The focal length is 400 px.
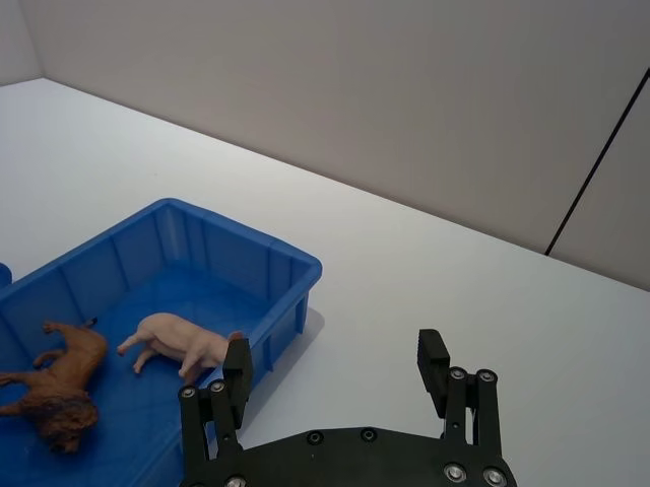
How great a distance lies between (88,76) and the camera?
2.432 ft

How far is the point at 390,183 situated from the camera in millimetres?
550

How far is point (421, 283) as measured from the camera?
42.6cm

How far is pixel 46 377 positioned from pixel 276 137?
437mm

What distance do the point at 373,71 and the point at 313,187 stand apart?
0.170 metres

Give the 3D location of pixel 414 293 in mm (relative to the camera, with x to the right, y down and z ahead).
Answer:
(94, 51, 412)

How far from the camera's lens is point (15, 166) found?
0.530 metres

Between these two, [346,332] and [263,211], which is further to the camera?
[263,211]

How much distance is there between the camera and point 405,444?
0.355ft

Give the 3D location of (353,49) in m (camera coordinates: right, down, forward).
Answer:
(0.037, -0.234, 0.477)

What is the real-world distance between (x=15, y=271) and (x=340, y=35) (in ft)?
1.423

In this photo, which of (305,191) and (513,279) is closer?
(513,279)

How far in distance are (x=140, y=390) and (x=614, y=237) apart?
19.59 inches

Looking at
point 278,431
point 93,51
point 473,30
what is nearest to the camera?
point 278,431

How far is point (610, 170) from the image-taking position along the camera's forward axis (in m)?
0.410

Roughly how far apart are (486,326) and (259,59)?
0.445 meters

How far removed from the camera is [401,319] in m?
0.384

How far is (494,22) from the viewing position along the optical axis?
0.395m

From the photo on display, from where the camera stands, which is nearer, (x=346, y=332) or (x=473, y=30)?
(x=346, y=332)

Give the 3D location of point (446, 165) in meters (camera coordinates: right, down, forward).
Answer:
(0.153, -0.097, 0.497)

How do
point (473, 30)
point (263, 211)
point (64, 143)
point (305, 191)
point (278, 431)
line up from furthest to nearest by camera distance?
point (64, 143)
point (305, 191)
point (263, 211)
point (473, 30)
point (278, 431)

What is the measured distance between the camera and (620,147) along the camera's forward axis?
0.396m

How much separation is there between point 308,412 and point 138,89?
25.10 inches
